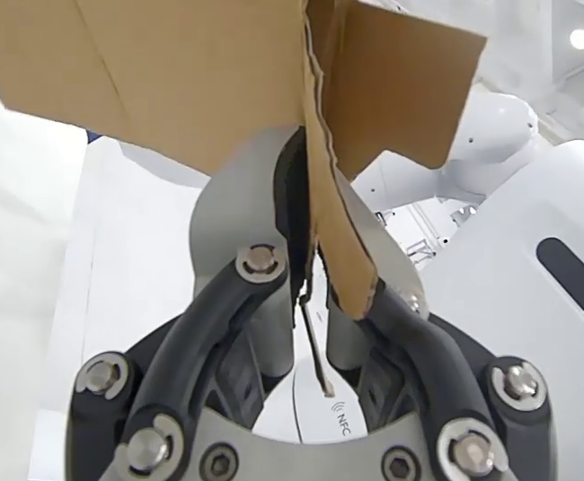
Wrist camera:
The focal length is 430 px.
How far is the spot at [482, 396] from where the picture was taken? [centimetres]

approx. 7.3 cm

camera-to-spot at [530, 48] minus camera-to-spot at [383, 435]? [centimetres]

approx. 488.2 cm

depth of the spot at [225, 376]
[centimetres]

approx. 8.4 cm

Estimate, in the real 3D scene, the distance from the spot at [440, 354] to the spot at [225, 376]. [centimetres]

approx. 3.9 cm

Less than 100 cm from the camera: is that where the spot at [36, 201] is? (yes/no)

yes

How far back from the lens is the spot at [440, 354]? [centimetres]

approx. 7.6 cm

